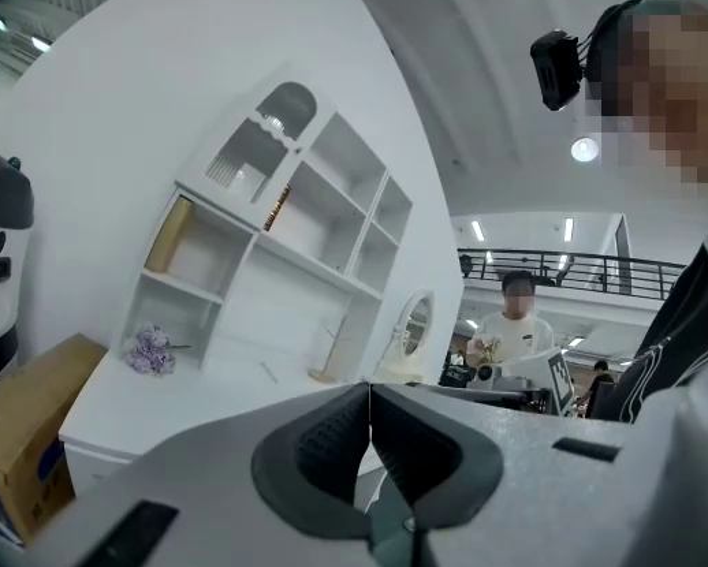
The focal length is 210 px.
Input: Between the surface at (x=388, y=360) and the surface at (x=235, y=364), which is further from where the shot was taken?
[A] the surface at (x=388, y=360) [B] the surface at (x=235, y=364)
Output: A
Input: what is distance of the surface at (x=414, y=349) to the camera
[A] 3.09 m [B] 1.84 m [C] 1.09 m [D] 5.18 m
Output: B
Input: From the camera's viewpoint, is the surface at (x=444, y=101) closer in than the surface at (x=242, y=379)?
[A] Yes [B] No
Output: B
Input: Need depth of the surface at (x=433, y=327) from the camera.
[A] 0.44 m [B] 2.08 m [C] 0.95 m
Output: B
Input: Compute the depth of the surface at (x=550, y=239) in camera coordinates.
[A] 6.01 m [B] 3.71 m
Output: B
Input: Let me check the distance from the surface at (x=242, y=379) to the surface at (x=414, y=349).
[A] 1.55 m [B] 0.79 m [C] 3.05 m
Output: A
